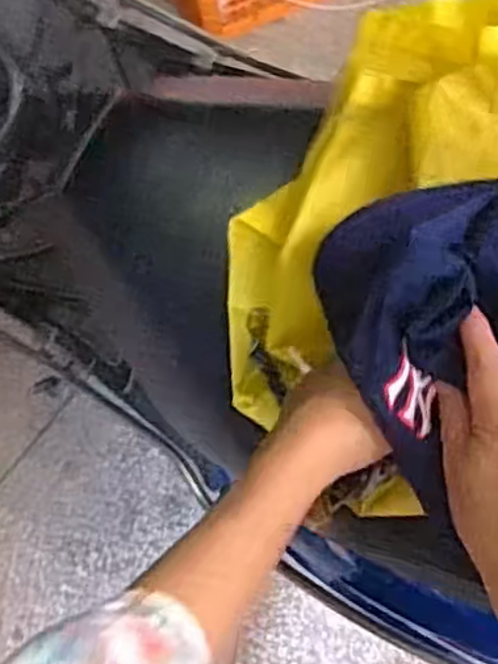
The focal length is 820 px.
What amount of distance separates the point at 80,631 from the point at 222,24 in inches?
49.75

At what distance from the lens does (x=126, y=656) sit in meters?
0.337

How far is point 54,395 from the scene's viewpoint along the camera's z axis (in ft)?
4.369

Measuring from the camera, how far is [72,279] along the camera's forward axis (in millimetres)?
1102

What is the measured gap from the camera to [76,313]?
3.619 feet

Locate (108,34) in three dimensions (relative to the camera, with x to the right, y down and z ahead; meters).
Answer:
(-0.183, -0.393, 1.081)

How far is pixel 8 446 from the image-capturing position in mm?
1331

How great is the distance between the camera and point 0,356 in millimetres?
1355

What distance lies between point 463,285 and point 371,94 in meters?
0.193

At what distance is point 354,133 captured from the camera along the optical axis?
0.569 meters

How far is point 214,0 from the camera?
136.1 centimetres

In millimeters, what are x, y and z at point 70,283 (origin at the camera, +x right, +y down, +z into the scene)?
(-233, -66, 1103)

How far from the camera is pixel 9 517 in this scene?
1302mm

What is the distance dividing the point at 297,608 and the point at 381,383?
85.5 cm

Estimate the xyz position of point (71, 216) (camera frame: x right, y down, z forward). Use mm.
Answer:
(-234, -156, 1110)

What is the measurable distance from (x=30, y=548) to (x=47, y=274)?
443mm
